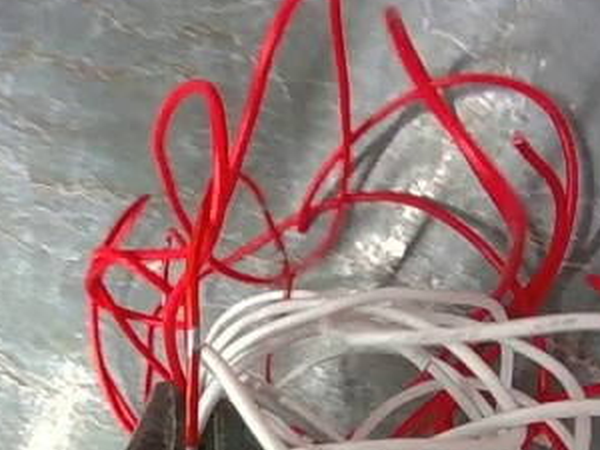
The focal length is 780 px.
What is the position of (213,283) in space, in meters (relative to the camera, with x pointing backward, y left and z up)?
(-0.189, 0.021, -0.014)

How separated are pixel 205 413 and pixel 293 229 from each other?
65 mm

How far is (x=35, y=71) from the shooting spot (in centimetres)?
21.6

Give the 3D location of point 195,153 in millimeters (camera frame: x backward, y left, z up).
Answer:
(-189, 26, 17)

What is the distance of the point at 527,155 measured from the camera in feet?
0.499

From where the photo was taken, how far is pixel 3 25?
22.1 centimetres

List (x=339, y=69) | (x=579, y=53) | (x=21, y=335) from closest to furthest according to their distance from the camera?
(x=579, y=53), (x=339, y=69), (x=21, y=335)

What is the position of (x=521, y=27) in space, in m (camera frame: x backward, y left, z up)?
(-0.152, -0.040, 0.036)

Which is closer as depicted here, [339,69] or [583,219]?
[583,219]

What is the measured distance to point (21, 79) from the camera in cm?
21.9

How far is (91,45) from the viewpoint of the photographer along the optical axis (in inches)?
8.05

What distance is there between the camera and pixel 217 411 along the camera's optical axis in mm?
121

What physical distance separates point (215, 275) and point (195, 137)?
33 mm

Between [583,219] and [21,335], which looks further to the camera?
[21,335]

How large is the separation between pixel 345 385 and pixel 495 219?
0.048 meters

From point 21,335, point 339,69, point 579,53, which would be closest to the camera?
point 579,53

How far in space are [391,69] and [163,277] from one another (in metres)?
0.075

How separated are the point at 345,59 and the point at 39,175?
98 mm

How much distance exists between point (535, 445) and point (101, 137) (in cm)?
12.8

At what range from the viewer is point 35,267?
22.0 centimetres

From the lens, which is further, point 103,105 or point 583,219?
point 103,105

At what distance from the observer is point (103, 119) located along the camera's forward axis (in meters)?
0.204

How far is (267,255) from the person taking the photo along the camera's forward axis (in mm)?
181
